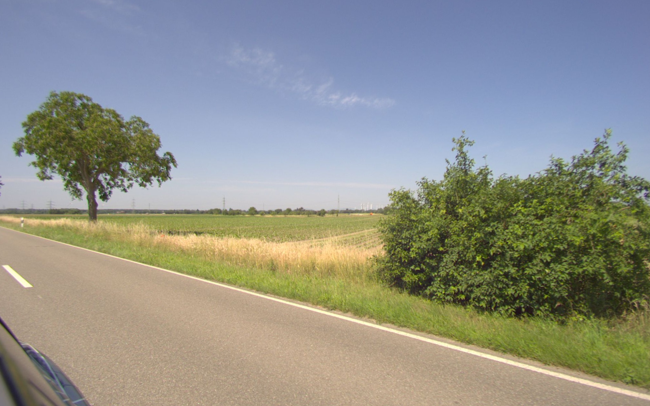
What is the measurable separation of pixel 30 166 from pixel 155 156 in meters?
9.99

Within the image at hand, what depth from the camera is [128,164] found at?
28.9 m

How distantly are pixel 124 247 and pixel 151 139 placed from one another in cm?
1651

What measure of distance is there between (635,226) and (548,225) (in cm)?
97

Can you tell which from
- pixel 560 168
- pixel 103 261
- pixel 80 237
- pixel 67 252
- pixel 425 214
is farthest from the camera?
pixel 80 237

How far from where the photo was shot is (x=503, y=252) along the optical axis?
527 cm

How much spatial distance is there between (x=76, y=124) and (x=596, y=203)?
29.0 m

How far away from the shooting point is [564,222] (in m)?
4.60

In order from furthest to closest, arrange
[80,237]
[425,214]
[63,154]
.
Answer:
[63,154], [80,237], [425,214]

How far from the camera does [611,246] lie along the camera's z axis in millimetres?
4457

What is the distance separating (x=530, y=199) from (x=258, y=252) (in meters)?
6.77

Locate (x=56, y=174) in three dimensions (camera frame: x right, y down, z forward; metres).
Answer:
(-23.89, -2.49, 29.88)

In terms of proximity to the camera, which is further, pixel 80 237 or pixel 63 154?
pixel 63 154

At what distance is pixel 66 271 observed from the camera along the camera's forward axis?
8.65m

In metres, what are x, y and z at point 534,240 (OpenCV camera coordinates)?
(2.91, 0.50, 4.76)

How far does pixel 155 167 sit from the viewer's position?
92.6 feet

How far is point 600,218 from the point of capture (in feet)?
17.9

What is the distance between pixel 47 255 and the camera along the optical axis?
39.2 feet

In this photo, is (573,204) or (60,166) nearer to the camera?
(573,204)

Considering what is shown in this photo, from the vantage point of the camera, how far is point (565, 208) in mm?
5130

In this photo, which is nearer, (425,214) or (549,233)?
(549,233)

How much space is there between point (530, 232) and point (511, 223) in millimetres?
281

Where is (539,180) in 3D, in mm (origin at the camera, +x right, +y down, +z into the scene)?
(3489, -360, 5582)
